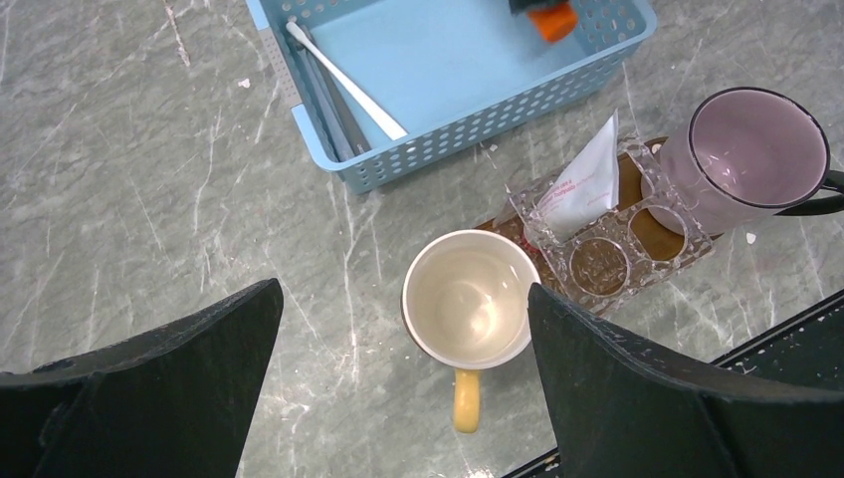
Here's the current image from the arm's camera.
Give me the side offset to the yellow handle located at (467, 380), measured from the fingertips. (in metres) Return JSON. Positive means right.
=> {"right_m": 0.032}
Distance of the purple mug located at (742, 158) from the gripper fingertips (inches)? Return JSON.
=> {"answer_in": 13.3}
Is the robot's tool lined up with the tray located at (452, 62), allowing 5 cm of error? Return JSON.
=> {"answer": false}
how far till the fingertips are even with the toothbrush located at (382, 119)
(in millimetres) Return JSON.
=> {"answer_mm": 264}
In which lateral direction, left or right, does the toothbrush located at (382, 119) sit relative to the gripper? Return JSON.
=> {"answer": "left"}
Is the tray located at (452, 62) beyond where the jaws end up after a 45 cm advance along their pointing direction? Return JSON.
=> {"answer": false}
